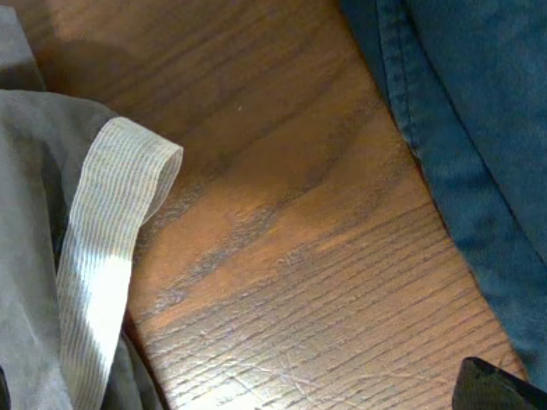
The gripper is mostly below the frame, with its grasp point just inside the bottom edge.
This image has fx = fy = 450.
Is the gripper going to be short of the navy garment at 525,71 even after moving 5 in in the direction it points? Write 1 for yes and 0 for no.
0
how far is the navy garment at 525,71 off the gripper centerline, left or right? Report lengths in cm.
10.1 cm to the right
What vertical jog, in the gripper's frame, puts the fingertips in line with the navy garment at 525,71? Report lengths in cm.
5.7 cm up
